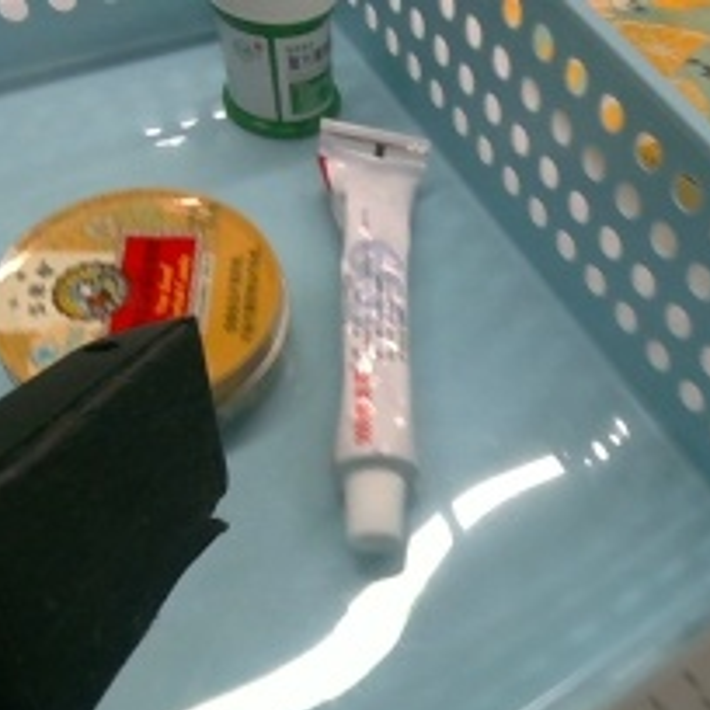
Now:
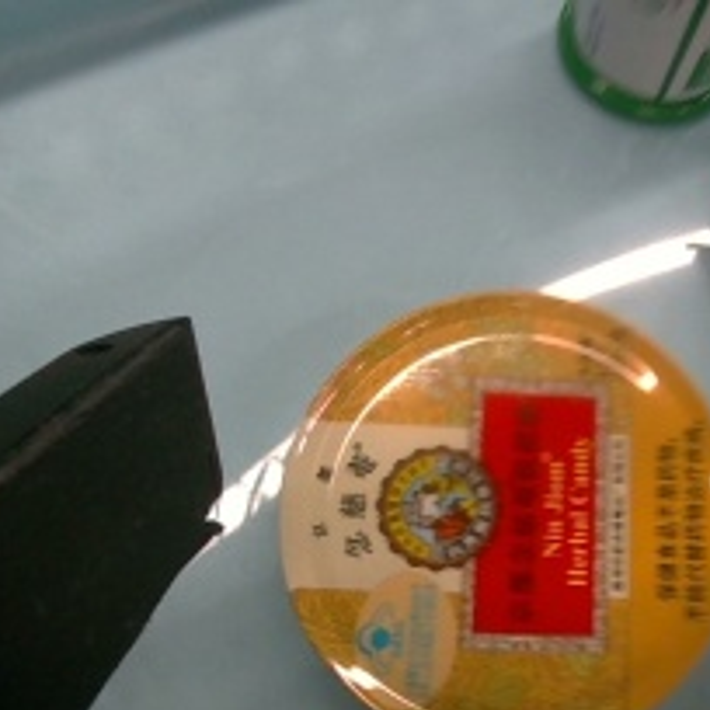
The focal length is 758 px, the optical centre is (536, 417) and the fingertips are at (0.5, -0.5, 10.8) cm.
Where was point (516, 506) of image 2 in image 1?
[141, 289]
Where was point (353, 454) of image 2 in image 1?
[40, 266]
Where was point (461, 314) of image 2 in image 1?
[116, 199]
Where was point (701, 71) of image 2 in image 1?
[296, 99]
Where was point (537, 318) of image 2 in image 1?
[163, 200]
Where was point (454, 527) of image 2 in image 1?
[100, 300]
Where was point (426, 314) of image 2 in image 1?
[94, 199]
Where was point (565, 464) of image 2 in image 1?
[174, 269]
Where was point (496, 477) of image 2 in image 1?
[130, 276]
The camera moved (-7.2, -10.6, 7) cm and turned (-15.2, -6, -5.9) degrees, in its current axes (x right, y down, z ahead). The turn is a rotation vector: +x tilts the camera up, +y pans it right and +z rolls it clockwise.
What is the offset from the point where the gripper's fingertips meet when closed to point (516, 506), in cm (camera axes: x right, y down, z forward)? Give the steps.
Same point in image 1: (141, 289)
Lens distortion: small
With the camera's turn undone = (141, 289) rotated by (15.2, 6, 5.9) degrees = (233, 40)
Parallax in y = 40 - 506 = -466 px
Pixels from centre = 40 - 417 = -377 px
Depth = (focal length * move down - pixels from centre * move ahead) / parallax = (758 * (-10.6) - (-377) * 7) / (-466) = (-8034.8 - (-2639)) / (-466) = -5395.8 / (-466) = 11.6 cm
Right of the camera = (x - centre x) * depth / focal length = (516 - 536) * 11.6 / 758 = -0.3 cm
Down from the camera = (y - centre y) * depth / focal length = (506 - 417) * 11.6 / 758 = 1.4 cm
Offset = (right, down, depth) - fingertips = (-0.3, 1.4, 11.6) - (0.5, -0.5, 10.8) = (-0.8, 1.9, 0.8) cm
Is that point where the fingertips would close? no
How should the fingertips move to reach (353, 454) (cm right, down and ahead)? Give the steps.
Same point in image 1: (40, 266)
Lens distortion: small
With the camera's turn undone = (40, 266) rotated by (15.2, 6, 5.9) degrees = (133, 7)
Parallax in y = 7 - 454 = -447 px
Pixels from centre = 7 - 417 = -410 px
Depth = (focal length * move down - pixels from centre * move ahead) / parallax = (758 * (-10.6) - (-410) * 7) / (-447) = (-8034.8 - (-2870)) / (-447) = -5164.8 / (-447) = 11.6 cm
Right of the camera = (x - centre x) * depth / focal length = (353 - 536) * 11.6 / 758 = -2.8 cm
Down from the camera = (y - centre y) * depth / focal length = (454 - 417) * 11.6 / 758 = 0.6 cm
Offset = (right, down, depth) - fingertips = (-2.8, 0.6, 11.6) - (0.5, -0.5, 10.8) = (-3.3, 1.1, 0.8) cm
Is that point where the fingertips would close? maybe
